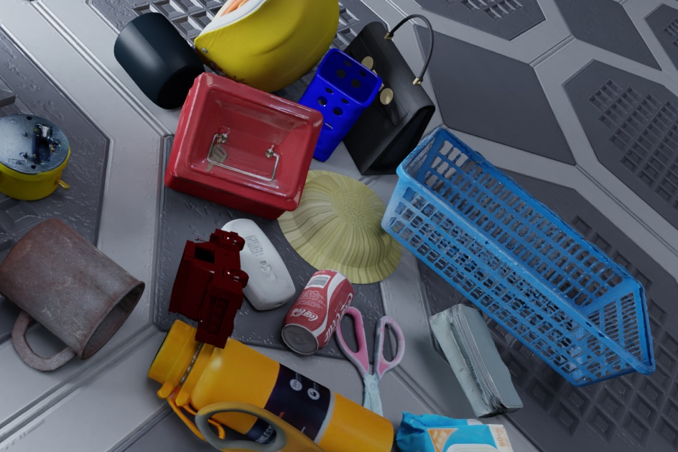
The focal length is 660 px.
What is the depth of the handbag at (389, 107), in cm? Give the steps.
Opposite edges: (378, 21), (378, 174)
Physical size ~ 21.5 cm
Apparent size = 174 - 21 = 153 px
Depth = focal length * physical size / apparent size = 660 * 21.5 / 153 = 92.7 cm
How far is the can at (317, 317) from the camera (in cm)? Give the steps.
Opposite edges: (342, 274), (292, 351)
Physical size ~ 10.2 cm
Apparent size = sqrt((342 - 292)**2 + (351 - 274)**2) = 92 px
Depth = focal length * physical size / apparent size = 660 * 10.2 / 92 = 73.2 cm
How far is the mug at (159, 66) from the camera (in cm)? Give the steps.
Opposite edges: (125, 25), (186, 95)
Physical size ~ 12.2 cm
Apparent size = sqrt((186 - 125)**2 + (95 - 25)**2) = 93 px
Depth = focal length * physical size / apparent size = 660 * 12.2 / 93 = 86.6 cm
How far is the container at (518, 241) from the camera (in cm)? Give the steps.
Opposite edges: (399, 165), (652, 372)
Physical size ~ 42.4 cm
Apparent size = sqrt((652 - 399)**2 + (372 - 165)**2) = 327 px
Depth = focal length * physical size / apparent size = 660 * 42.4 / 327 = 85.6 cm
